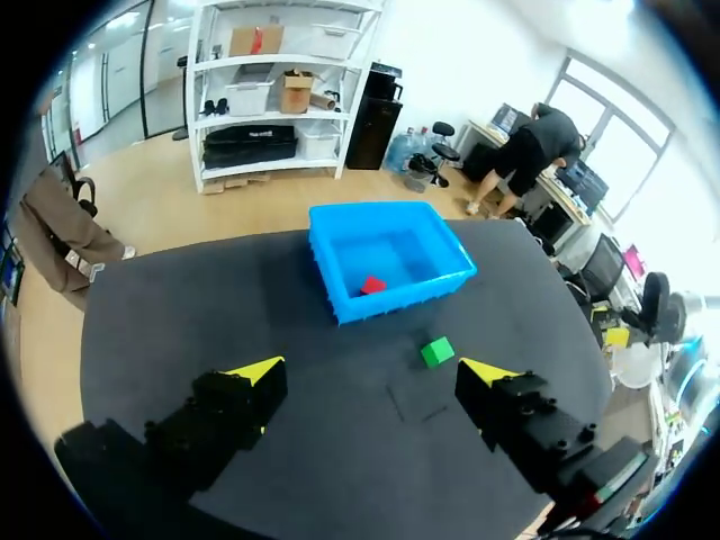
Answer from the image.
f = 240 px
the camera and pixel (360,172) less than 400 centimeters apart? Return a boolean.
true
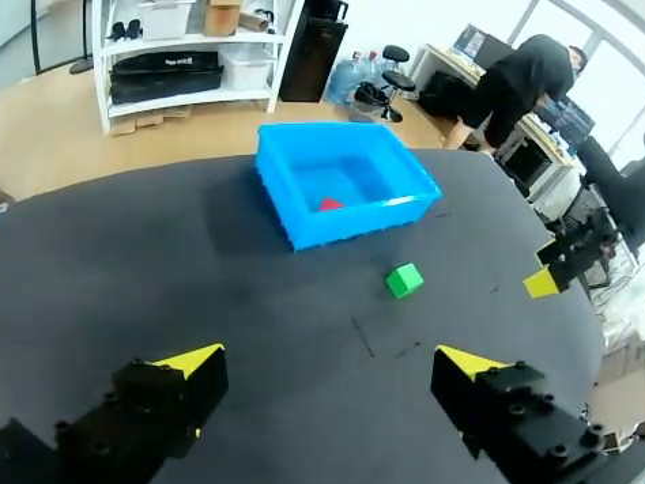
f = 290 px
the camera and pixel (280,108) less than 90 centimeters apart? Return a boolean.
false
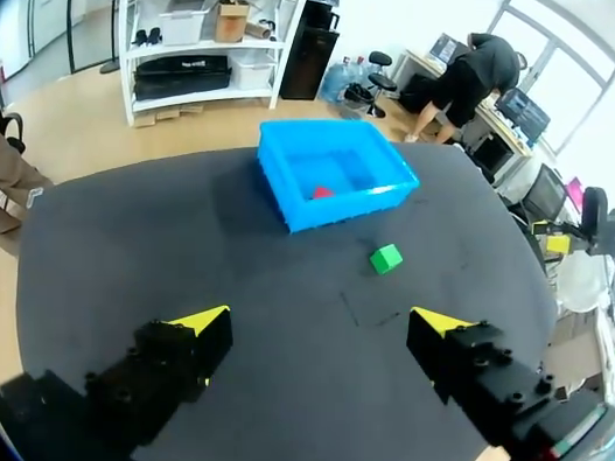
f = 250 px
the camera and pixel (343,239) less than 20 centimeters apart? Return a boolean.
false
